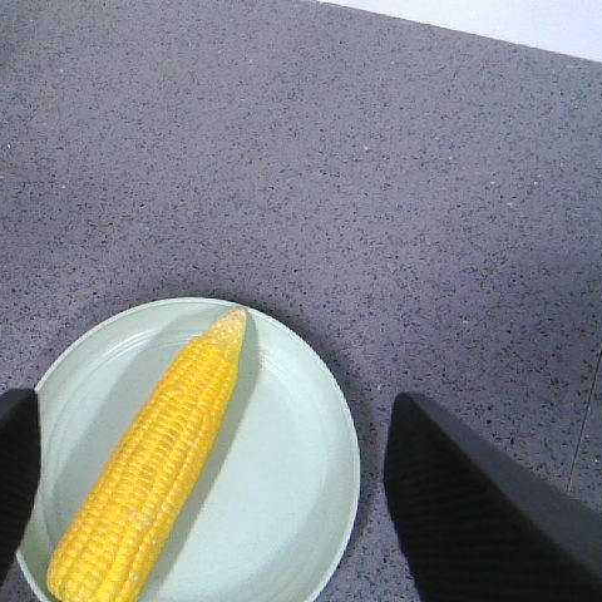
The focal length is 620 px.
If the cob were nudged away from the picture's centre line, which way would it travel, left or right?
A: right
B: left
B: left

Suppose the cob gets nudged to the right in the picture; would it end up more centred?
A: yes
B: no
A: yes

